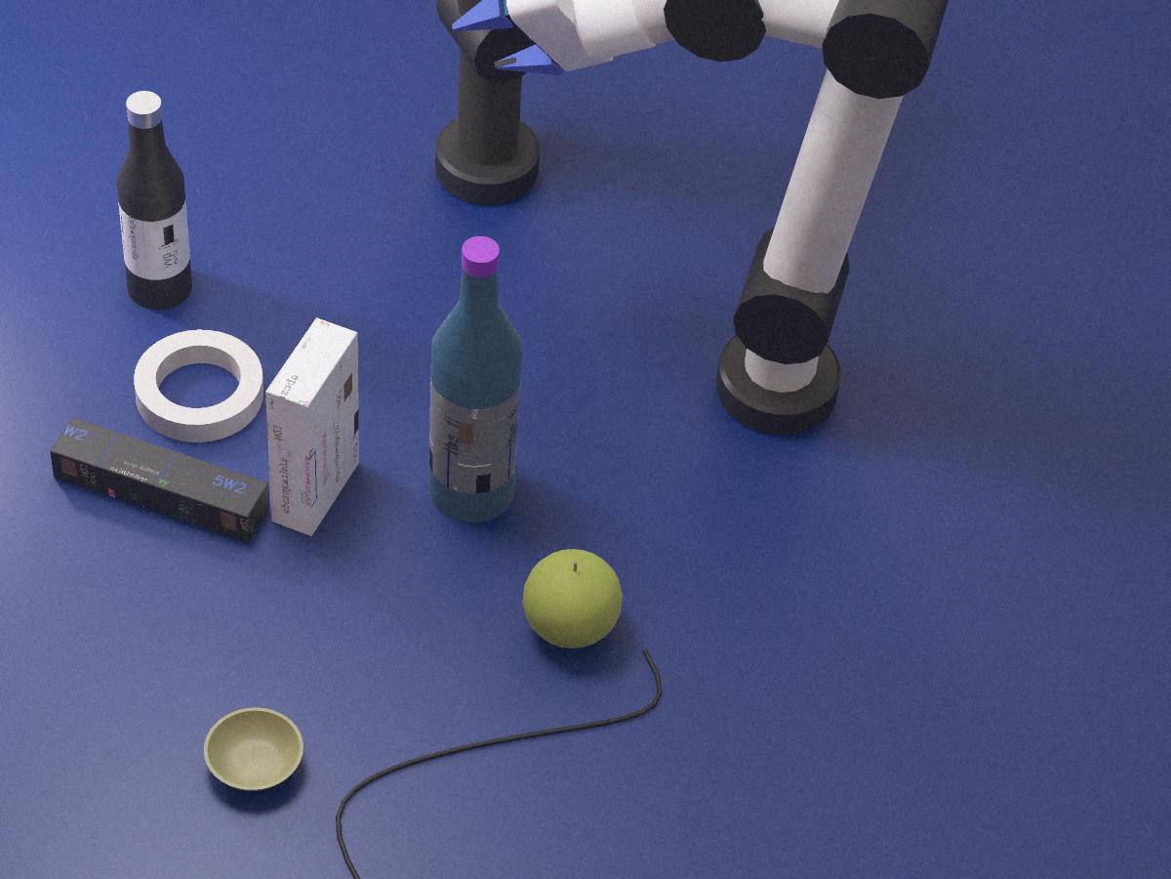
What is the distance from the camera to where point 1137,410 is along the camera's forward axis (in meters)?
2.564

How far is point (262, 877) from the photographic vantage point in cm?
218.8

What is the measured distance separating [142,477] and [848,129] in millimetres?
675

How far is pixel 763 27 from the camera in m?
2.239

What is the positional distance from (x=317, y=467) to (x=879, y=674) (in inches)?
19.99

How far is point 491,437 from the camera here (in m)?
2.352

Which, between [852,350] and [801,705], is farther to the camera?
[852,350]

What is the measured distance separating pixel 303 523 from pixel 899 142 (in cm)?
76.9

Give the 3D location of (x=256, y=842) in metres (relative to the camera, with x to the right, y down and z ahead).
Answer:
(-0.262, 0.320, 2.209)

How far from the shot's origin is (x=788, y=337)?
2.431 meters

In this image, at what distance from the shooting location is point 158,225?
249.6 cm

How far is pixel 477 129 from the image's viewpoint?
2645 mm

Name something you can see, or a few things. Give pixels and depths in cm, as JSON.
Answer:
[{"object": "bowl", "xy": [253, 749], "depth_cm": 226.1}]

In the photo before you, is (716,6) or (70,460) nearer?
(716,6)

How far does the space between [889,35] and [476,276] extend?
0.379 metres

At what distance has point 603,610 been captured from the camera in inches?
90.76

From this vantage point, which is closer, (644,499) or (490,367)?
(490,367)

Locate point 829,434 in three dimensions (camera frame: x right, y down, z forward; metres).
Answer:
(0.222, -0.005, 2.524)
